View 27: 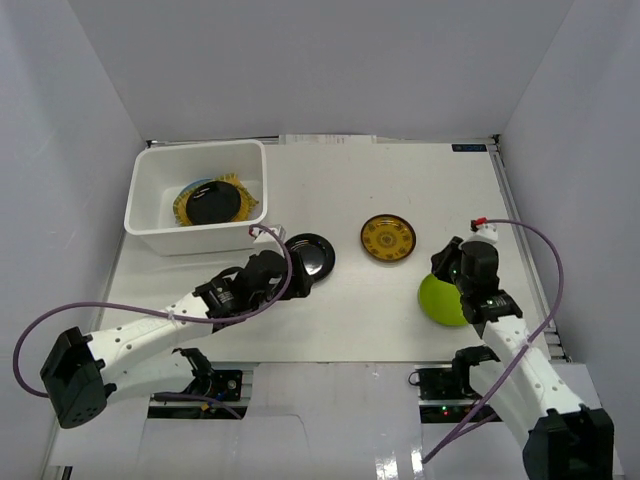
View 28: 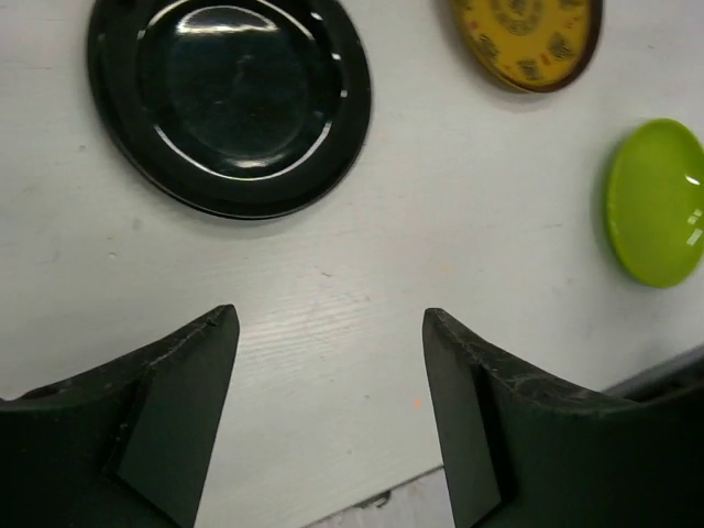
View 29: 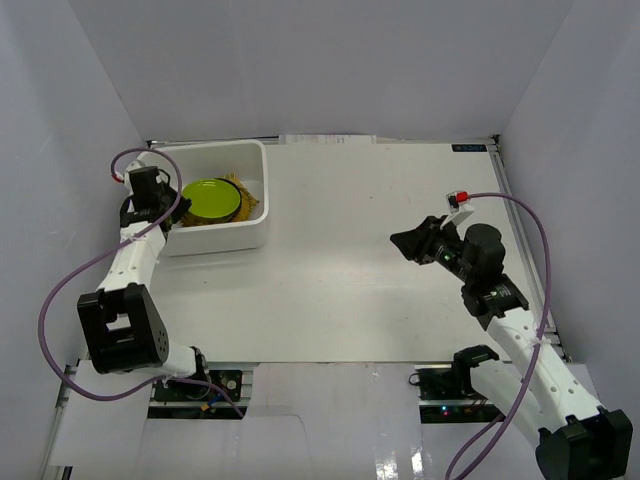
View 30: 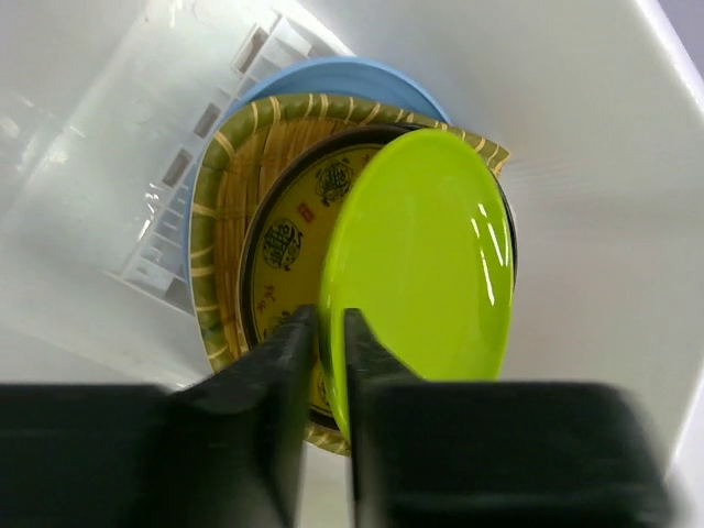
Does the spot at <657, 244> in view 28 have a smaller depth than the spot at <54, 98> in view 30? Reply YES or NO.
NO.

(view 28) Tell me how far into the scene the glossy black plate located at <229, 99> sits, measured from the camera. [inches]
9.4 inches.

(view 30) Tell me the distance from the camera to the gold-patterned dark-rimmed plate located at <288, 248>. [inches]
7.6 inches.

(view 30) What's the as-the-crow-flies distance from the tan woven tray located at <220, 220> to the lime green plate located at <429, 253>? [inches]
3.9 inches.

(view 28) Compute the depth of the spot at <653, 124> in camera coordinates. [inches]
14.9 inches.

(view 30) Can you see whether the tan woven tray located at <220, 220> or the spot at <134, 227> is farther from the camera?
The spot at <134, 227>.

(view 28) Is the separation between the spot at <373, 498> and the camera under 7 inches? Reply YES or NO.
NO.

